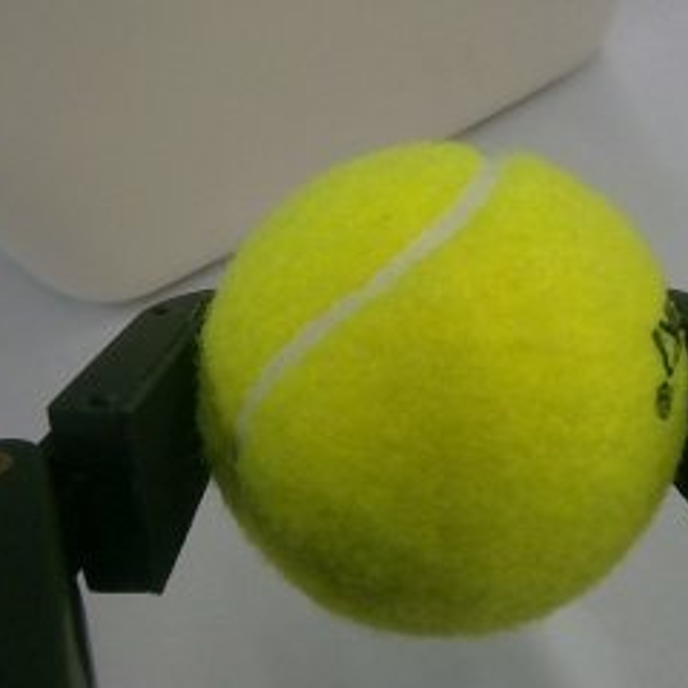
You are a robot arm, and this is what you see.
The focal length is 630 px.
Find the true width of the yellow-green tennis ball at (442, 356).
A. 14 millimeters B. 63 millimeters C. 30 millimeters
B.
